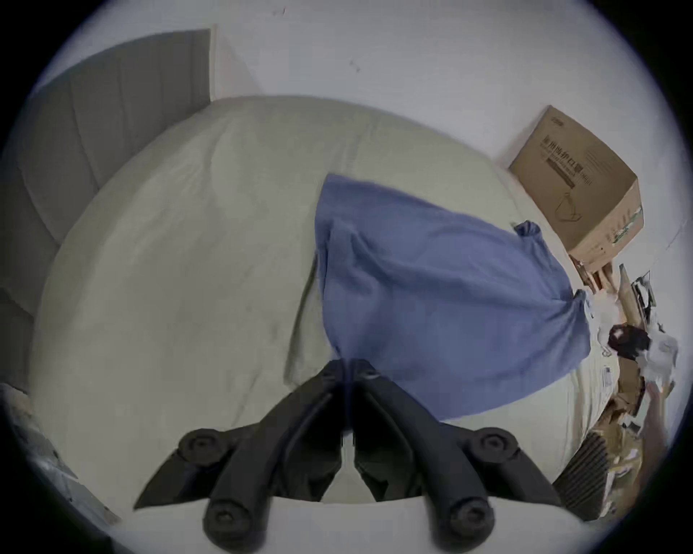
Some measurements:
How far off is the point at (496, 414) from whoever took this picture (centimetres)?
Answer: Approximately 15.8 cm
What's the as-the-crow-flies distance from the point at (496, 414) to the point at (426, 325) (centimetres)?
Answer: Approximately 14.6 cm
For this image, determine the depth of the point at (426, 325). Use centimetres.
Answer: Approximately 19.4 cm
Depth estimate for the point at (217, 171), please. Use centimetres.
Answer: Approximately 25.9 cm
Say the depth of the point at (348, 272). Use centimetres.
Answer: Approximately 20.2 cm
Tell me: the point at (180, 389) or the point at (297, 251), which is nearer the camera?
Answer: The point at (180, 389)
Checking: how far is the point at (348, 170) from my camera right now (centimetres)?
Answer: Approximately 31.8 cm
